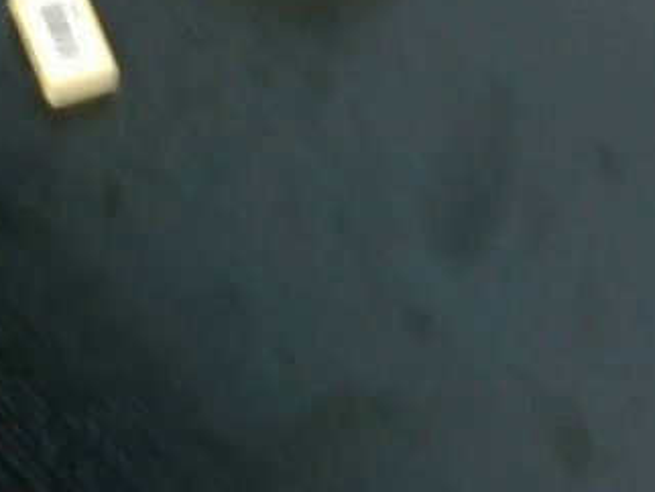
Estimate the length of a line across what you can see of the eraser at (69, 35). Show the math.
Actual size ≈ 2.5 cm
Edge pixels: (29, 52), (99, 24)
Size in the image = √((99 − 29)² + (52 − 24)²) = 75 px
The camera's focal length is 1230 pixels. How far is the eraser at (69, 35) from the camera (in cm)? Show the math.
Distance = focal length × actual size ÷ size in the image = 1230 × 2.5 ÷ 75 = 41.0 cm
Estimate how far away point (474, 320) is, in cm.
41.3
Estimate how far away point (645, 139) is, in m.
0.448
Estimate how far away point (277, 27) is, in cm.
42.2
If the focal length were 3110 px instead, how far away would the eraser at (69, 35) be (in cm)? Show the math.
Distance = focal length × actual size ÷ size in the image = 3110 × 2.5 ÷ 75 = 103.7 cm
